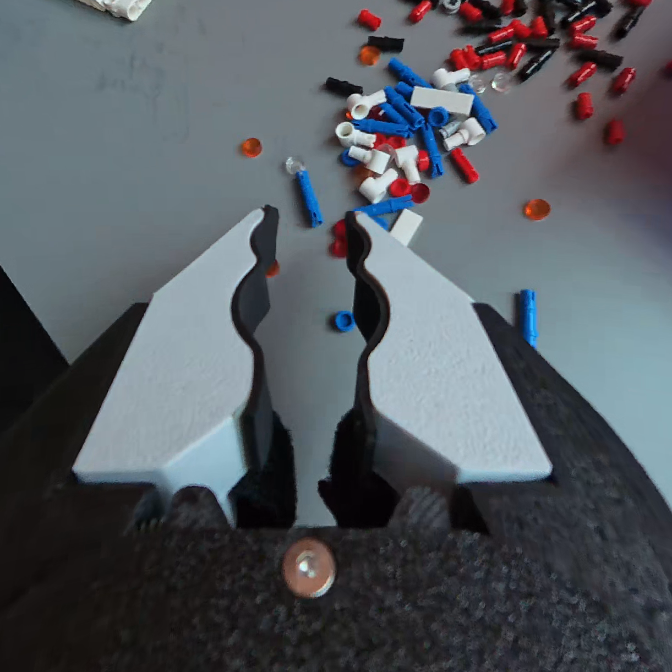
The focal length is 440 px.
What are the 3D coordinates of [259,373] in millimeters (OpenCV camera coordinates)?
(-14, 6, 80)

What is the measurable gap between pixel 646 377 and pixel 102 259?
0.208 meters

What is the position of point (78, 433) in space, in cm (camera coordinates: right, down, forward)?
(-4.0, 1.4, 7.0)

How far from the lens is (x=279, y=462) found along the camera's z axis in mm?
164

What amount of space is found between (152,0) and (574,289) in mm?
234

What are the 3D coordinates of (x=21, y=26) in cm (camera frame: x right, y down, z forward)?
(-15.9, -15.6, 19.3)

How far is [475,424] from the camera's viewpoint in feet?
0.243

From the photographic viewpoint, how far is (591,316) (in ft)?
0.542

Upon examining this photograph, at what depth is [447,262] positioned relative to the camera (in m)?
0.170

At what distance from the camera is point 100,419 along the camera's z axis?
7.2cm

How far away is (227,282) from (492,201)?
0.121m

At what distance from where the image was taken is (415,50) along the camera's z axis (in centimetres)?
18.1

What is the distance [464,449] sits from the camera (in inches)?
2.78

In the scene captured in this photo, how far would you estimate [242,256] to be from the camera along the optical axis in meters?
0.106

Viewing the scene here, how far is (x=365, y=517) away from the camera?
0.161m
